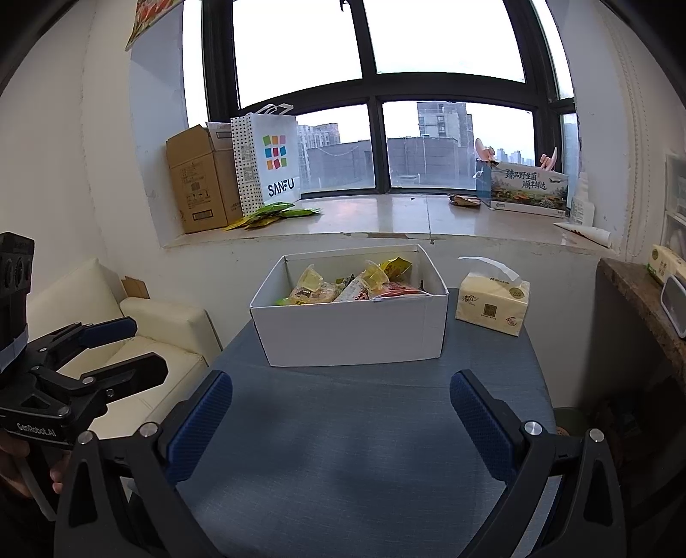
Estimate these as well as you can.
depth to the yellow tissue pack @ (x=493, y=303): 40.7 centimeters
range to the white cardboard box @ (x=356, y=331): 37.8 centimeters
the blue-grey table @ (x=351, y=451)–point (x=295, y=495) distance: 8.9 centimeters
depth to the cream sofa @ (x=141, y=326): 98.2 centimeters
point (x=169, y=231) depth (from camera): 84.4 centimeters
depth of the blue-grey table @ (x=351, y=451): 28.3 centimeters
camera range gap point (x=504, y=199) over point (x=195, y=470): 42.5 centimeters
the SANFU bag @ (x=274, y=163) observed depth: 91.6 centimeters
